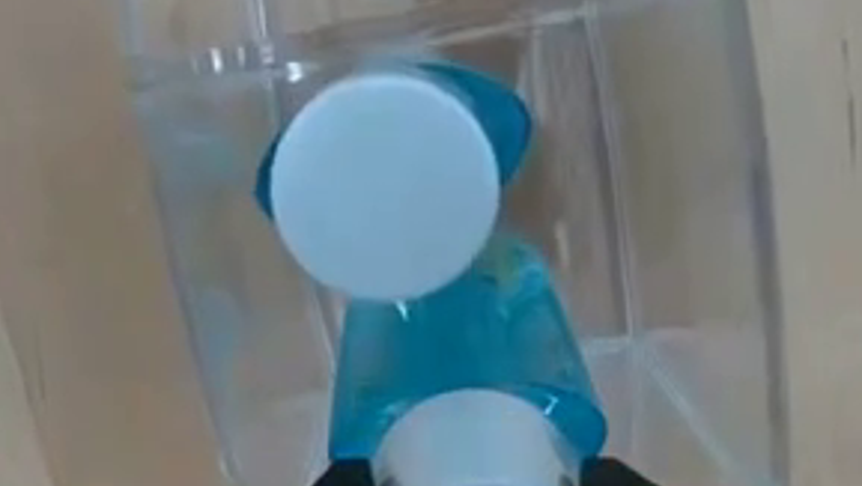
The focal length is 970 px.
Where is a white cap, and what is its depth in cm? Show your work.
Location: (386, 186)
Endpoints: (269, 186), (499, 186)
Apparent size = 499 − 269 = 230 px
True size ≈ 2.3 cm
Depth = focal length × true size ÷ apparent size = 970 × 2.3 ÷ 230 = 9.7 cm
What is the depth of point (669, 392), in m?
0.199
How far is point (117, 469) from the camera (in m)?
0.207
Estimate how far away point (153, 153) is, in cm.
18.8
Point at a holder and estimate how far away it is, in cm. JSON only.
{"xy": [639, 165], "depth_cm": 18.6}
